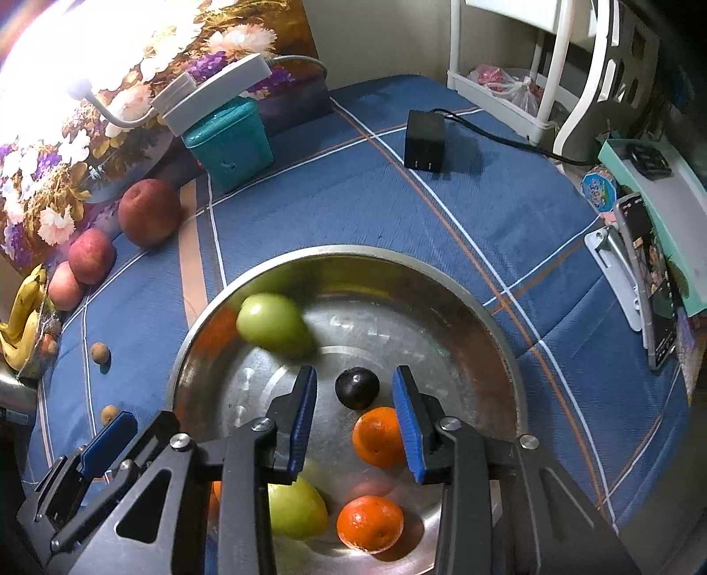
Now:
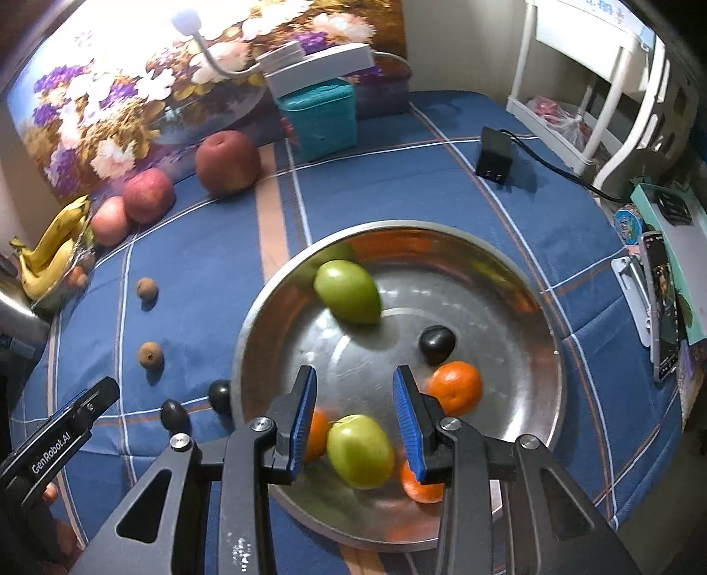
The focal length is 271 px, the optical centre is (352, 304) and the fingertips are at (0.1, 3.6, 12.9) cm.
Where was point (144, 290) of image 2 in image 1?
[97, 355]
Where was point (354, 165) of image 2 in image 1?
[272, 186]
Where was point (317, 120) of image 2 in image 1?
[222, 149]
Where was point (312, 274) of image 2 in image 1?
[232, 316]
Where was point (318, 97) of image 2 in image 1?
[217, 125]
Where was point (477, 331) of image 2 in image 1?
[413, 362]
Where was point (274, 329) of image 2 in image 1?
[202, 378]
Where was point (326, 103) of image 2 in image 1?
[226, 128]
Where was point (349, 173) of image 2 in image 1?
[267, 196]
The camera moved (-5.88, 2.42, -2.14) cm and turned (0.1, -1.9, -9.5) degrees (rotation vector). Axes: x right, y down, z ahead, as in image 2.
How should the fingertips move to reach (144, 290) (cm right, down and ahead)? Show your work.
In image 1: (97, 355)
Lens distortion: too large to triangulate
Depth by eye ≈ 22.2 cm
Right of the camera ≈ -21.7 cm
Down from the camera ≈ -1.5 cm
Offset = (right, down, depth) - fingertips = (-21.7, -1.5, 22.2) - (0.1, 3.6, 12.9) = (-21.8, -5.1, 9.3) cm
Between the fingers? no
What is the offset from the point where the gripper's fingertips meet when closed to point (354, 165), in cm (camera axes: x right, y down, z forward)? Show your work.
In image 1: (272, 186)
Lens distortion: too large to triangulate
Depth by eye ≈ 28.1 cm
Right of the camera ≈ 0.2 cm
Down from the camera ≈ -15.9 cm
Offset = (right, down, depth) - fingertips = (0.2, -15.9, 28.1) - (0.1, 3.6, 12.9) = (0.1, -19.5, 15.2) cm
Between the fingers? no
